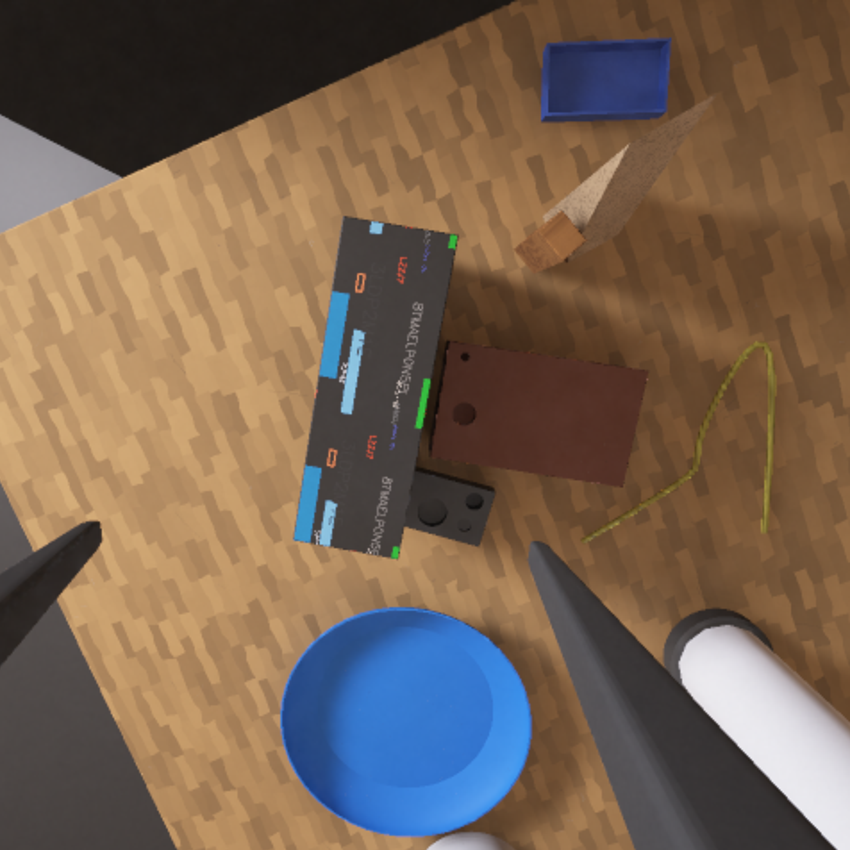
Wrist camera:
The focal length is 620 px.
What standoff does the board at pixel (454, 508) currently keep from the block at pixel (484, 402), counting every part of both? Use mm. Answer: About 20 mm
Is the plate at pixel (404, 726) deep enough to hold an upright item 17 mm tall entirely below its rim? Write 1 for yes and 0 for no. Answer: 1
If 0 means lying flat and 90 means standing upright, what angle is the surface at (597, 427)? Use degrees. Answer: About 0 deg
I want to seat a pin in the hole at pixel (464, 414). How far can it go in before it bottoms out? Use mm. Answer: About 11 mm
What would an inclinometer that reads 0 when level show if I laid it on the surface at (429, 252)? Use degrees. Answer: About 0 deg
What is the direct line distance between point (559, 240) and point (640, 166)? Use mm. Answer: About 72 mm
